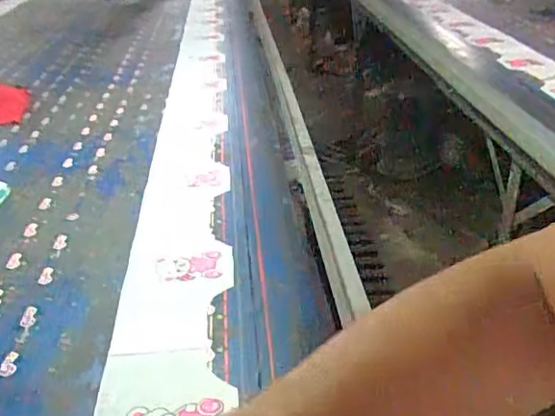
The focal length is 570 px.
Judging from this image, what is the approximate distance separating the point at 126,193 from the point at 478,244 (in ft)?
3.345

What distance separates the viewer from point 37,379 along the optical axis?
0.572m

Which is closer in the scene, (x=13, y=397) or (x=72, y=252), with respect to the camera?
(x=13, y=397)

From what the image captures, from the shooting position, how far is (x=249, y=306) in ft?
2.217

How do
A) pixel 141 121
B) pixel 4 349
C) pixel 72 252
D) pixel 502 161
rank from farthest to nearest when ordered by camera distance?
pixel 502 161 → pixel 141 121 → pixel 72 252 → pixel 4 349

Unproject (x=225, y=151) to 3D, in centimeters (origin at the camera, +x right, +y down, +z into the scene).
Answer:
(-9.9, -10.8, 107.4)

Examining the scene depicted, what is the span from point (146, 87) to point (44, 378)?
3.119ft

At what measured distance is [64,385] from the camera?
56.6 centimetres

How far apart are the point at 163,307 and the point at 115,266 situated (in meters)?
0.116

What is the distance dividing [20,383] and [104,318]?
0.110m

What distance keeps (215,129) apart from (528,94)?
2.373ft

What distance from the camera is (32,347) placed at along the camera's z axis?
61.4cm

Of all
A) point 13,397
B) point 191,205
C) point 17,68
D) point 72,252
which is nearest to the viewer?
point 13,397

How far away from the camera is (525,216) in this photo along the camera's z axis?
1244mm

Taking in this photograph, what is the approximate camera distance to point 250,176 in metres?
0.985

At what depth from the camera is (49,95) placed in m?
1.386

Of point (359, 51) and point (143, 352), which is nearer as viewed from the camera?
point (143, 352)

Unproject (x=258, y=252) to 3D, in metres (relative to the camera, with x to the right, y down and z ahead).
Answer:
(-0.027, 0.062, 0.794)

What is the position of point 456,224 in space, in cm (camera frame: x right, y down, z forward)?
(48.1, 4.4, 154.2)

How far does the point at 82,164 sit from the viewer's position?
39.75 inches

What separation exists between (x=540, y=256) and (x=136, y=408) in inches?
14.94

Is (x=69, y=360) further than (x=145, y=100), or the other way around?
(x=145, y=100)

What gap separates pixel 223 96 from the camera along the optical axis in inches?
52.11
